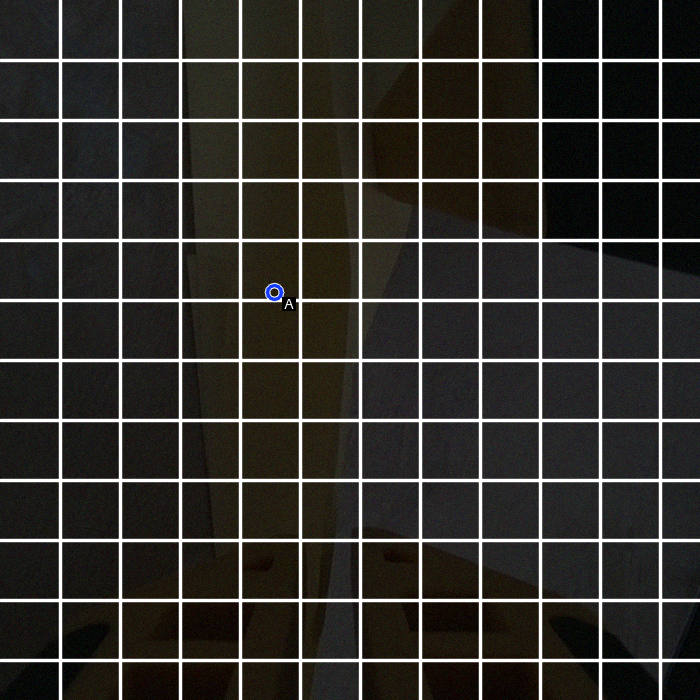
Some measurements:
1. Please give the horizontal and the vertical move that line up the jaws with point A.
left 10 millimeters, up 33 millimeters
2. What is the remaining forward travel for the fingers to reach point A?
approximately 34 millimeters
